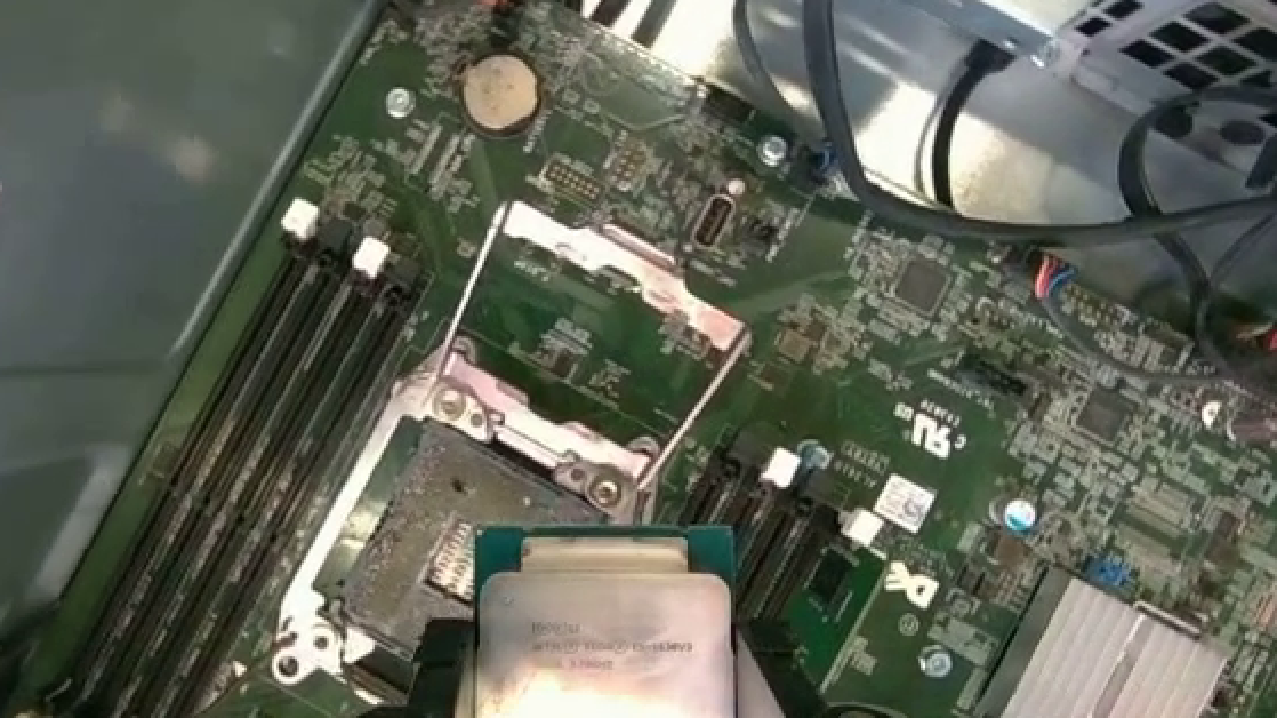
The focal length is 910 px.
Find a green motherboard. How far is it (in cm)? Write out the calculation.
Pixel: (928, 474)
Opposite edges: (188, 373), (1235, 430)
Size in the image = √((1235 − 188)² + (430 − 373)²) = 1049 px
Physical size ≈ 27.8 cm
Distance = focal length × physical size / size in the image = 910 × 27.8 / 1049 = 24.1 cm
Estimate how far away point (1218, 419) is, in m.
0.237
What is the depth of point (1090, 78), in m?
0.256
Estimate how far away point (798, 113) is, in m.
0.252
